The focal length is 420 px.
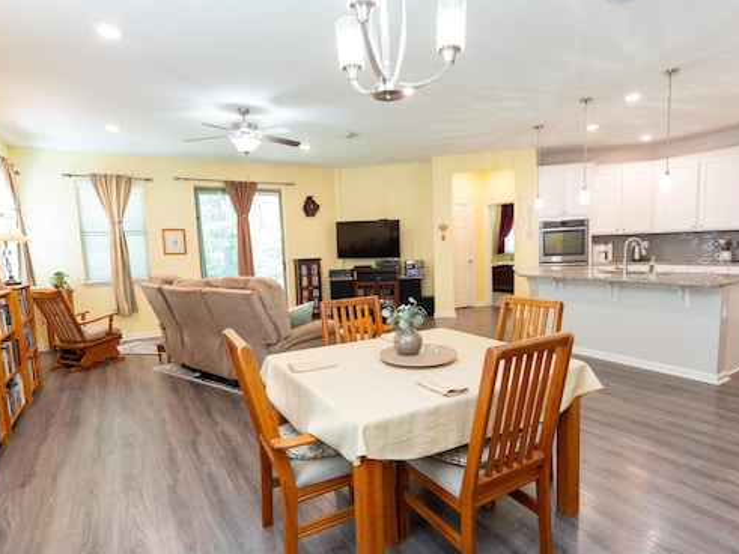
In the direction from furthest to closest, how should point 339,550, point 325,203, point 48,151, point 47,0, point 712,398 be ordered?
point 325,203 > point 48,151 > point 712,398 > point 47,0 > point 339,550

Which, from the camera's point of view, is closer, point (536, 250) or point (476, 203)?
point (536, 250)

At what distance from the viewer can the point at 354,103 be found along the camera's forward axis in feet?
14.5

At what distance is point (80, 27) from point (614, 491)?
13.8 ft

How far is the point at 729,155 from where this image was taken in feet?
18.1

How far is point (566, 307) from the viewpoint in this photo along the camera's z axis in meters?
4.87

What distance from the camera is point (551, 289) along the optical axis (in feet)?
16.6

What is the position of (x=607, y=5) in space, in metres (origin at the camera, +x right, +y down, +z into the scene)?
(1.49, -1.70, 2.60)

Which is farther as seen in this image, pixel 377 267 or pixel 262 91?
pixel 377 267

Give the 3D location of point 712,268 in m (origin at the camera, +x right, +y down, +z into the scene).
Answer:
(4.66, -0.11, 5.47)

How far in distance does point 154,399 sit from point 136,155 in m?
4.21

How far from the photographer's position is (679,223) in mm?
6060

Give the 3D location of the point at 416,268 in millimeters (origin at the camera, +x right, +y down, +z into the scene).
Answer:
(865, -142, 7618)

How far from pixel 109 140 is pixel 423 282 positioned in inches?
204

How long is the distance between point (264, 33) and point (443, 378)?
2605 millimetres

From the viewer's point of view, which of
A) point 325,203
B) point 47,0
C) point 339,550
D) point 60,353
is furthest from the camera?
point 325,203

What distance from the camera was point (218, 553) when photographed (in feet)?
6.30

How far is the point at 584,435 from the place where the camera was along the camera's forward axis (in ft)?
9.10

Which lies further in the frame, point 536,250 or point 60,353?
point 536,250

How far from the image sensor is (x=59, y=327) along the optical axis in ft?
15.8

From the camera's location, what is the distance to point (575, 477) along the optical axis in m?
1.99

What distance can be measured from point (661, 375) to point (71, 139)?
7.25m

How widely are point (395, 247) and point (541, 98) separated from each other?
394cm
